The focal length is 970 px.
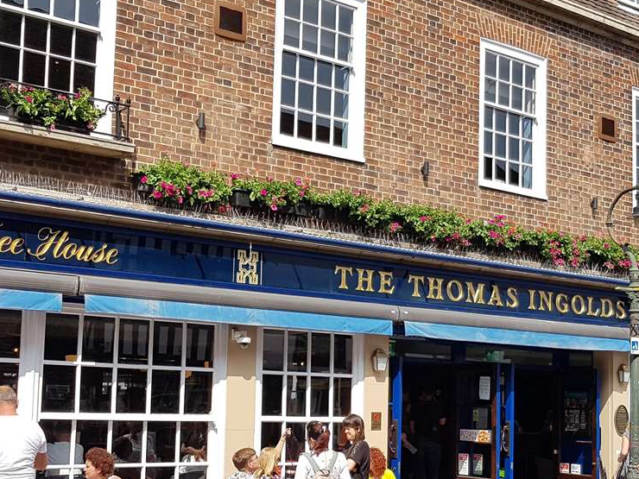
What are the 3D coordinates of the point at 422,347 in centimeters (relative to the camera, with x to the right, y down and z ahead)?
(154, 161, 1425)

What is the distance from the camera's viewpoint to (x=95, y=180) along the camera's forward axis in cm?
1064

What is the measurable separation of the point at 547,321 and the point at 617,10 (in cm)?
571

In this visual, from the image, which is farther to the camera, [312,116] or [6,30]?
[312,116]

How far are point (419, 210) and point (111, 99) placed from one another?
421cm

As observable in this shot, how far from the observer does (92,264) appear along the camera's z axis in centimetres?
1037

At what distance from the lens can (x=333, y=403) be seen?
12.3 meters

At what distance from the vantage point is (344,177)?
1251 centimetres

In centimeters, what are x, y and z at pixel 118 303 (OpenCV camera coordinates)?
(-210, 68, 1027)

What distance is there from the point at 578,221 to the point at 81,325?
26.1ft

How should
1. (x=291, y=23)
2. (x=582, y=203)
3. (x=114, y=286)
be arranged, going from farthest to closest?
(x=582, y=203), (x=291, y=23), (x=114, y=286)

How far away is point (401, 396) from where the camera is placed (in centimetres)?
1303

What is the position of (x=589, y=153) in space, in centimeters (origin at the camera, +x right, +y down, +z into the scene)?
(428, -137, 1523)

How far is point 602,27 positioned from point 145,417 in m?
9.73

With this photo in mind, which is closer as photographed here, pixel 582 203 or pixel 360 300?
pixel 360 300

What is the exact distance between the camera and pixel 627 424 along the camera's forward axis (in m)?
15.1

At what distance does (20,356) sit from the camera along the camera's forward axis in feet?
33.5

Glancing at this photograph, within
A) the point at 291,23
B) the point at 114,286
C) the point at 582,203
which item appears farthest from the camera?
the point at 582,203

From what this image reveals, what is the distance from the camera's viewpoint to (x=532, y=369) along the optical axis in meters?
15.7

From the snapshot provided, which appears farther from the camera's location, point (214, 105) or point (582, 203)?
point (582, 203)

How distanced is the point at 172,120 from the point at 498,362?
580 cm

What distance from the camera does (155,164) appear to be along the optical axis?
36.1 feet

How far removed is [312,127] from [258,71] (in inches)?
40.1
